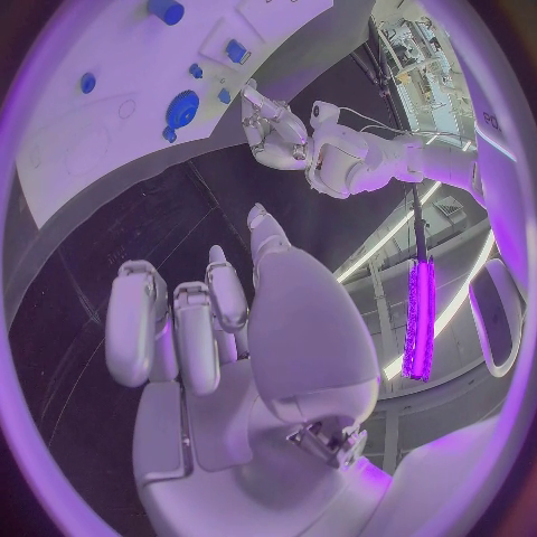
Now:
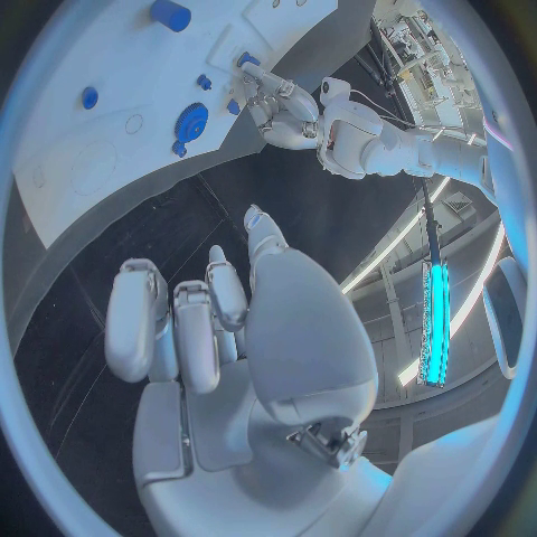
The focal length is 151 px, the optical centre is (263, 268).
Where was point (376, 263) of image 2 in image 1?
[365, 259]
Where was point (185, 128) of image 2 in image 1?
[175, 114]
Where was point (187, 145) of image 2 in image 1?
[177, 132]
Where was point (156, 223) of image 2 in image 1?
[145, 209]
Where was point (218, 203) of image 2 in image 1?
[208, 191]
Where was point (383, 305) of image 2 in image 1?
[370, 301]
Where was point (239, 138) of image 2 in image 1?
[231, 126]
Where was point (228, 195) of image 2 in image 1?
[219, 184]
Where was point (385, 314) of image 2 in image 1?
[372, 310]
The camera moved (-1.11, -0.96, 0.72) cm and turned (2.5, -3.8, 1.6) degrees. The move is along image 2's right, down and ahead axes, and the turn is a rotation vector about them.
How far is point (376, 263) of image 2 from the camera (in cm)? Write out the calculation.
In image 1: (365, 259)
Lens distortion: too large to triangulate
Depth: about 205.8 cm
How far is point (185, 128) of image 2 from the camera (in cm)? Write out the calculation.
In image 1: (175, 114)
Lens distortion: too large to triangulate
Depth: about 17.3 cm
